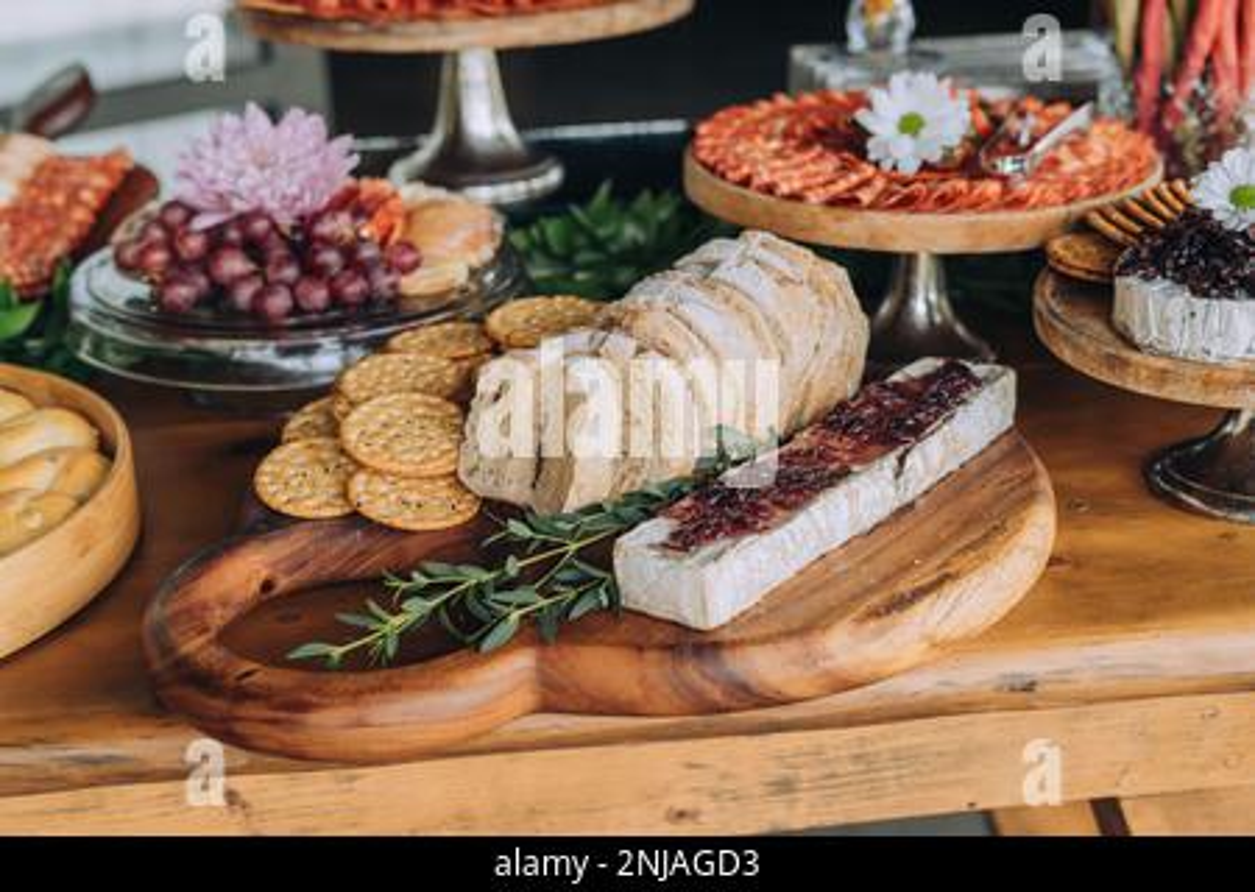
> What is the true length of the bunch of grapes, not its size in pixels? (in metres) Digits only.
0.18
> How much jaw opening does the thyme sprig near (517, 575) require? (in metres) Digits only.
0.07
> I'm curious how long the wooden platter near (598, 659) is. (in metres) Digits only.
0.45
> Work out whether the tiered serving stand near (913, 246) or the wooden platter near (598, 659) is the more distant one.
tiered serving stand
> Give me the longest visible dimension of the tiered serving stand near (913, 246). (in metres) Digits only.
0.29
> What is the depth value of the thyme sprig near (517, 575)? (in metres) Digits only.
1.30
